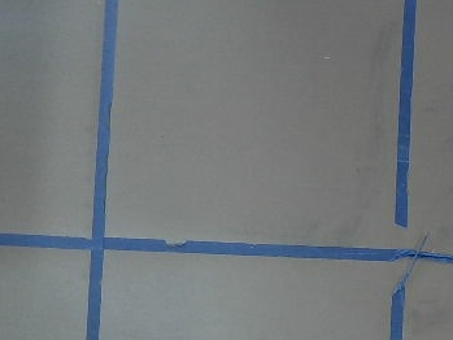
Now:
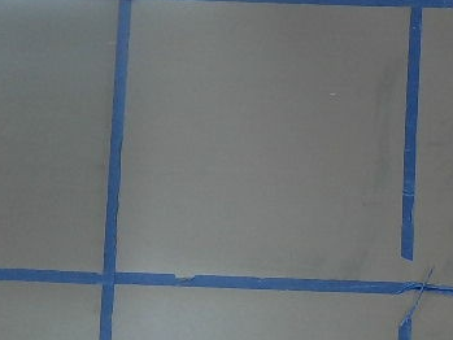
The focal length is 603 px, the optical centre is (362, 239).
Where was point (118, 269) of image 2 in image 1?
[108, 234]
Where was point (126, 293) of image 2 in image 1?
[116, 259]
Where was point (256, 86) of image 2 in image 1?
[248, 49]
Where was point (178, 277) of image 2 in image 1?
[168, 242]
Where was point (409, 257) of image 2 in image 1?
[403, 224]
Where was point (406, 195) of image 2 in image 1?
[401, 161]
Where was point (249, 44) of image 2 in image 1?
[242, 6]
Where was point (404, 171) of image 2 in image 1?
[398, 137]
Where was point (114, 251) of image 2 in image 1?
[104, 215]
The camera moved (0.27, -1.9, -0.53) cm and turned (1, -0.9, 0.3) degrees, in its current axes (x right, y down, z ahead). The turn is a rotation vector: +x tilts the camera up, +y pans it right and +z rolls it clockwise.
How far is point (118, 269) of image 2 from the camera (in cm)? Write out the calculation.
In image 1: (108, 234)
Lens distortion: small
Corrected for the turn = (108, 234) rotated by (-1, 0.9, -0.3) degrees = (119, 246)
Disparity in y = 246 - 269 = -23 px
Pixels from centre = 246 - 239 = 7 px
Depth = (focal length * move down - pixels from centre * move ahead) / disparity = (603 * (-1.9) - 7 * (-0.53)) / (-23) = (-1145.7 - (-3.71)) / (-23) = -1141.99 / (-23) = 49.7 cm
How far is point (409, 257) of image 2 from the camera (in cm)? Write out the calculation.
In image 1: (403, 224)
Lens distortion: small
Corrected for the turn = (403, 224) rotated by (-1, 0.9, -0.3) degrees = (412, 234)
Disparity in y = 234 - 257 = -23 px
Pixels from centre = 234 - 239 = -5 px
Depth = (focal length * move down - pixels from centre * move ahead) / disparity = (603 * (-1.9) - (-5) * (-0.53)) / (-23) = (-1145.7 - 2.65) / (-23) = -1148.35 / (-23) = 49.9 cm
